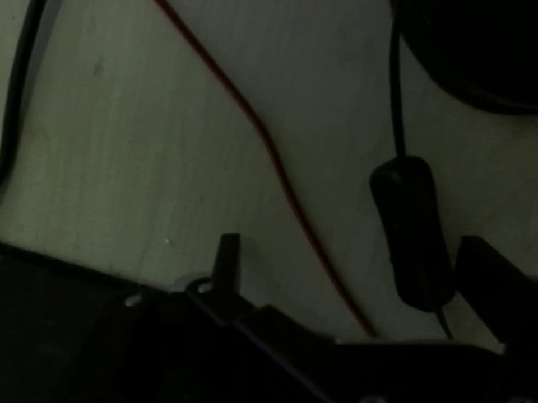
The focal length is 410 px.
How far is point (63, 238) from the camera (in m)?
0.158
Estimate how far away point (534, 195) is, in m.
0.167
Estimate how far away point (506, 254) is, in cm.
17.2
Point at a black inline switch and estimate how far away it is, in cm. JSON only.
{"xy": [400, 181], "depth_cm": 14.7}
